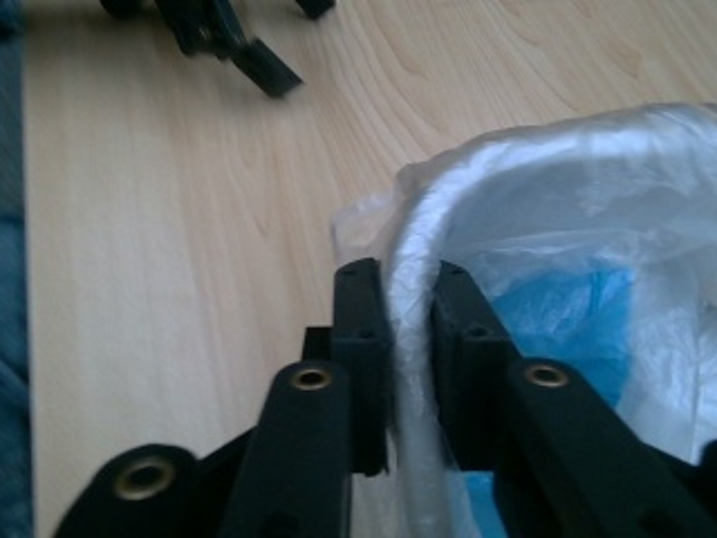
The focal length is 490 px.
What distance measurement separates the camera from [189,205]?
28.0 centimetres

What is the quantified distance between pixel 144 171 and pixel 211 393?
139 millimetres

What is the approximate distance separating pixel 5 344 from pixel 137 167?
0.454 feet

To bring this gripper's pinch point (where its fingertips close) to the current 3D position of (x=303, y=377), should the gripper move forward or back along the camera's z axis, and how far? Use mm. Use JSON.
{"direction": "back", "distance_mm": 41}

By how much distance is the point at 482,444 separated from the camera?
0.256ft

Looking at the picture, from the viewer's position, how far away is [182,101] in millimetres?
310

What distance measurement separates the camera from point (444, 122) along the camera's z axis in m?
0.323

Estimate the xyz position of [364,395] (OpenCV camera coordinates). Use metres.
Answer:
(0.001, 0.020, 0.078)

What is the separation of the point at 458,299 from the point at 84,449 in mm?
211

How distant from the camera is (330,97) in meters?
0.323

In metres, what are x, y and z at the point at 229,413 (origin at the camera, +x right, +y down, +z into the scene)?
(-0.062, 0.070, 0.235)

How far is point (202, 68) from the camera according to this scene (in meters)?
0.322

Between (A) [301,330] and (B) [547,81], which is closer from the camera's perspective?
(A) [301,330]

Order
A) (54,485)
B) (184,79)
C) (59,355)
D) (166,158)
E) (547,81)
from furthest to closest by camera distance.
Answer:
(547,81) → (184,79) → (166,158) → (59,355) → (54,485)

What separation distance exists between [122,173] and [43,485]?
0.167m

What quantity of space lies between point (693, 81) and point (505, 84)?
0.150m

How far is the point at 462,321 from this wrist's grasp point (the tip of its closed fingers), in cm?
3.4

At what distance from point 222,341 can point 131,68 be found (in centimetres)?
19.8

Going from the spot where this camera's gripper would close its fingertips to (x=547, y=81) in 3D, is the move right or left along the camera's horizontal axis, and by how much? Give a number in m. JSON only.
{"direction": "right", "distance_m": 0.128}

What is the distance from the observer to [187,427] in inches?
9.07

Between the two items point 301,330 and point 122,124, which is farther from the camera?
point 122,124

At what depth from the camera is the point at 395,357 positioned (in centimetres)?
8.9

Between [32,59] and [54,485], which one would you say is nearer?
[54,485]

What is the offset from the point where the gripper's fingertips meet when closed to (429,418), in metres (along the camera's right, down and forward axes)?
(0.004, 0.019, -0.028)

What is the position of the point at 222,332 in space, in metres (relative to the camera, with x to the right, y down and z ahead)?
(-0.070, 0.033, 0.251)

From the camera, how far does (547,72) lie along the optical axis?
35.3 centimetres

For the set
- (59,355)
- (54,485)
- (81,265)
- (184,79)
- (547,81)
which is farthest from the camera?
(547,81)
